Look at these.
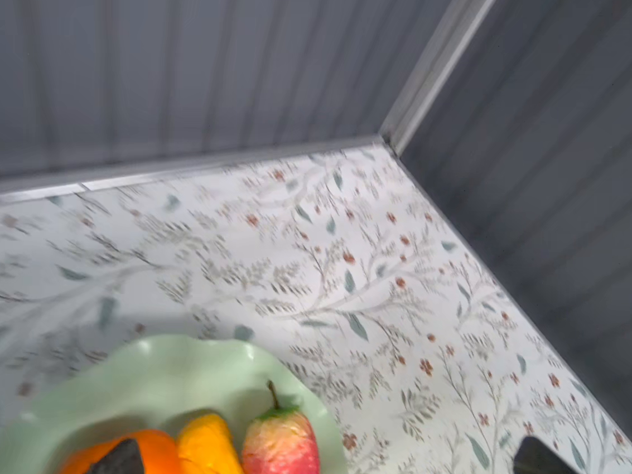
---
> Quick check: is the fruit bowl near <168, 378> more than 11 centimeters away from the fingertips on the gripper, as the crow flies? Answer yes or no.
yes
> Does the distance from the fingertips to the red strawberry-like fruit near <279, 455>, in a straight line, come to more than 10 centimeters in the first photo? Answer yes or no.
yes
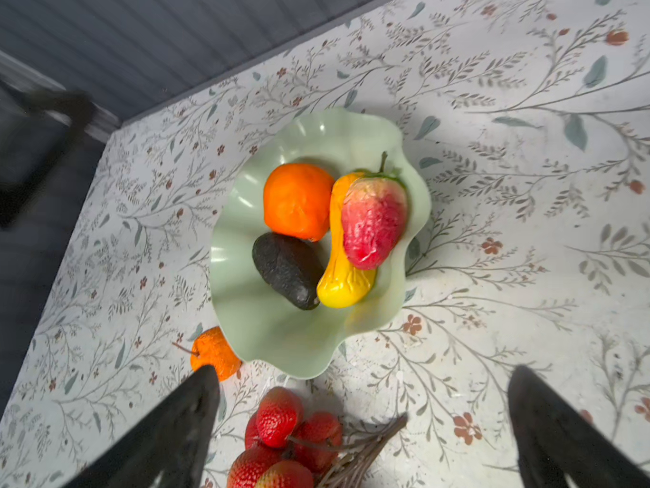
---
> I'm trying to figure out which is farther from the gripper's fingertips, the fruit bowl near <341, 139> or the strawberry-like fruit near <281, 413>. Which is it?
the fruit bowl
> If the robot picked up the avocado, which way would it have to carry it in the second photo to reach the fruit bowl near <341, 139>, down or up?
up
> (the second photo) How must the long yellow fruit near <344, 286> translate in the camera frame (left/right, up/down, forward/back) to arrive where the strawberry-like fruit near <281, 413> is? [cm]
4.6 centimeters to the left, 8.4 centimeters down, 2.3 centimeters back
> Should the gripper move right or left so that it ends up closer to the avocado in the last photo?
left
